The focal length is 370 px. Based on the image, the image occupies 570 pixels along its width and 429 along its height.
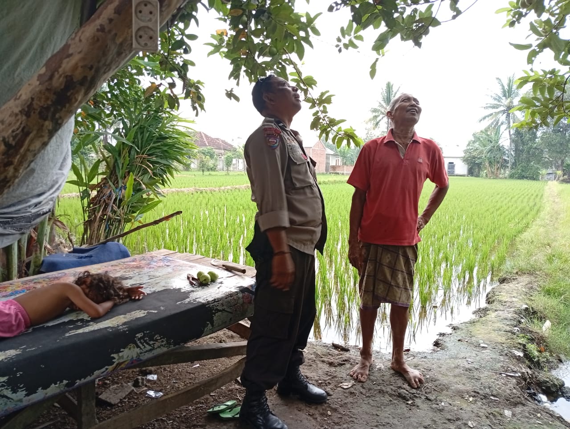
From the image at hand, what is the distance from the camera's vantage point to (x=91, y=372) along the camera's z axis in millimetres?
1182

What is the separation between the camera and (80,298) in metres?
1.37

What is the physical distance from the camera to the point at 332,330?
305 centimetres

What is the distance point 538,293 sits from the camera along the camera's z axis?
11.7 ft

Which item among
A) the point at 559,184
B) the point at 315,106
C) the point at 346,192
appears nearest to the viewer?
the point at 315,106

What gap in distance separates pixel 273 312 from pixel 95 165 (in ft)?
7.95

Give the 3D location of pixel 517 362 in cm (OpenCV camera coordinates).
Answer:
(145, 92, 228)

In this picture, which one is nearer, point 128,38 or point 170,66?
point 128,38

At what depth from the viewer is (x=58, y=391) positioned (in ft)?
3.64

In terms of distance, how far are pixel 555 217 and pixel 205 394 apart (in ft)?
30.2

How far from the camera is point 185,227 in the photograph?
16.9 feet

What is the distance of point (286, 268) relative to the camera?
4.69ft

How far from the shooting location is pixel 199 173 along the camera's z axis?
827 inches

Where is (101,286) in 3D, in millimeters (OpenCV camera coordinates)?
(-736, 289, 1469)

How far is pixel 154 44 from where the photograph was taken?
854 mm

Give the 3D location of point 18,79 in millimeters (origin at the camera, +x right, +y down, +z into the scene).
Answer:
(-1003, -509, 1381)

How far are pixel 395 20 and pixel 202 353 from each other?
162 cm

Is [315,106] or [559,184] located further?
[559,184]

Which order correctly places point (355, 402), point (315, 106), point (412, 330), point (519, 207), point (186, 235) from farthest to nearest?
point (519, 207)
point (186, 235)
point (412, 330)
point (315, 106)
point (355, 402)

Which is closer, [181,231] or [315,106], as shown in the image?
[315,106]

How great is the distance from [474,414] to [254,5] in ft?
6.96

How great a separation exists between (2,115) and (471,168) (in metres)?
25.4

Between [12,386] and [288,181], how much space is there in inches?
43.7
